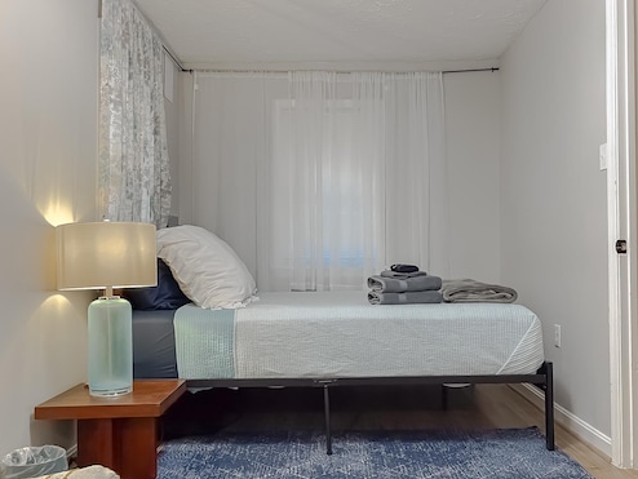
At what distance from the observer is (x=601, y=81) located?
2.77 meters

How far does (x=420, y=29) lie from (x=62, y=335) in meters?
2.87

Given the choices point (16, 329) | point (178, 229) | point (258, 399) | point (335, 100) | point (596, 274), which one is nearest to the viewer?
point (16, 329)

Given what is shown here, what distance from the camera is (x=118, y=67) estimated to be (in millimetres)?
3195

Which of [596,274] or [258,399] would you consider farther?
[258,399]

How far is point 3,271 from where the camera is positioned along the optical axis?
2.17 metres

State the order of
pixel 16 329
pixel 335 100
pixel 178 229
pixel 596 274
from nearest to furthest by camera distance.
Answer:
1. pixel 16 329
2. pixel 596 274
3. pixel 178 229
4. pixel 335 100

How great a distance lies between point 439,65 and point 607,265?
2.60 meters

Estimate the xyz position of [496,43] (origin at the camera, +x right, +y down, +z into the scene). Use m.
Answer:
(1.28, -1.42, 4.33)

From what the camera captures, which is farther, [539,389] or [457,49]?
[457,49]

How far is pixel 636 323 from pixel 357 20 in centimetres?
242

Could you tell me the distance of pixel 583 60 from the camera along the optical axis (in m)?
2.99

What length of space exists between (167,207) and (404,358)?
2.12 m

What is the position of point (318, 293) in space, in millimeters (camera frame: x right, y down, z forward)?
(-3, 369, 4121)

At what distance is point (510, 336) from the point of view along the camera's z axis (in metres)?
2.86

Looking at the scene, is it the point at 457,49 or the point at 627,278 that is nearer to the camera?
the point at 627,278

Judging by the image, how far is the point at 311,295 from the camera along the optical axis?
401cm

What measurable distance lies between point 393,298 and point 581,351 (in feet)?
3.25

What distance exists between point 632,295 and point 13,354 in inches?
98.4

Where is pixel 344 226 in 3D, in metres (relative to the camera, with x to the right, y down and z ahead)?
(0.20, -0.10, 4.71)

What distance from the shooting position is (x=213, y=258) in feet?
10.7

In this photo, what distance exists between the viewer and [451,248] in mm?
4818

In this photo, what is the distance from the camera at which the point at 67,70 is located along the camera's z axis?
8.83 feet
